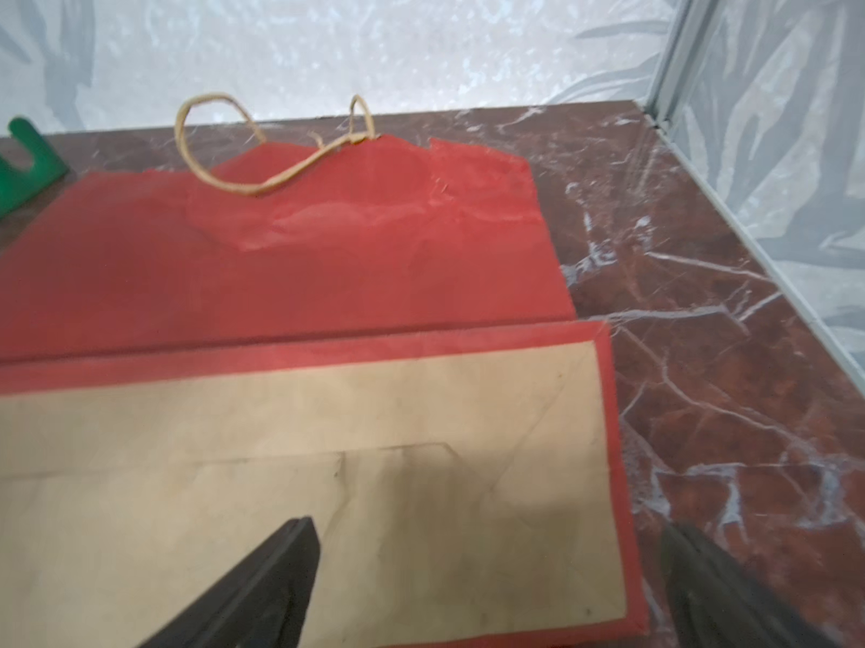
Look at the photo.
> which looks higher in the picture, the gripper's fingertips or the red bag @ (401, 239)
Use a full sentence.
In the picture, the red bag @ (401, 239) appears higher than the gripper's fingertips.
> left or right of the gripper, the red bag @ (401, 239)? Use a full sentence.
Horizontally, the red bag @ (401, 239) is offset from the gripper to the left.
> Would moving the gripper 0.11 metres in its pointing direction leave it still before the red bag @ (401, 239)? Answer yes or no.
yes
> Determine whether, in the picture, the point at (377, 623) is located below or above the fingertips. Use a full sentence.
The point at (377, 623) appears below the fingertips in the picture.
